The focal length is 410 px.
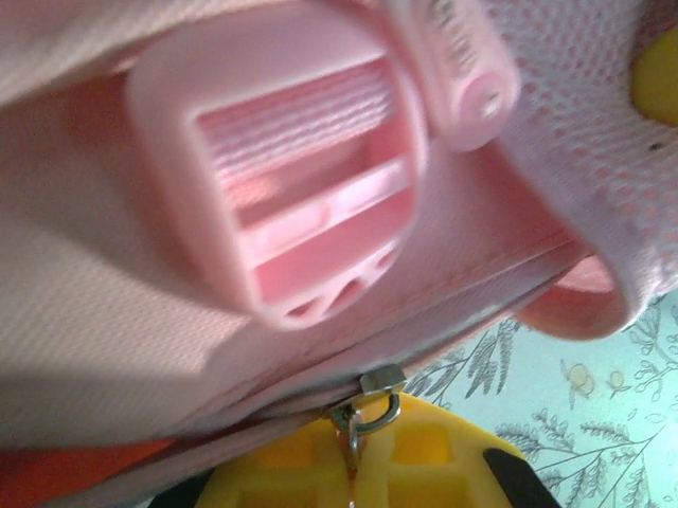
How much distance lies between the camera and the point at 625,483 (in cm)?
16.7

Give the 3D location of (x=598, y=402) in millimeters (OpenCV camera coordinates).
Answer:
(106, 61, 169)

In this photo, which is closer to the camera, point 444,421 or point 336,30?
point 336,30

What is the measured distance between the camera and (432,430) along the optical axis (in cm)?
7.1

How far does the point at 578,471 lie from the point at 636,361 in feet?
0.181

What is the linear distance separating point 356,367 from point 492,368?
0.105m

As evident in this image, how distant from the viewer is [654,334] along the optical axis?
0.604 feet

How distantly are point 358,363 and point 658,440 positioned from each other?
0.179 metres

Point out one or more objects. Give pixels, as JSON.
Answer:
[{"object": "pink buckle", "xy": [287, 191]}]

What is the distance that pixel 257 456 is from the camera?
61 mm

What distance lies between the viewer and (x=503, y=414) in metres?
0.156

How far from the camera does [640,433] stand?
6.80 inches

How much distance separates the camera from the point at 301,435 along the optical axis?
0.069 metres

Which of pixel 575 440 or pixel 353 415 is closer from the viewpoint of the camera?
pixel 353 415

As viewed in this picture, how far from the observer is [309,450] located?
2.53 inches

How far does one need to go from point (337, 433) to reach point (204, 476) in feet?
0.074

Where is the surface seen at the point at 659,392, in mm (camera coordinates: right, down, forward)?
(139, 60, 180)

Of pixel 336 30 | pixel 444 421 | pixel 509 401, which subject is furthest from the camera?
pixel 509 401
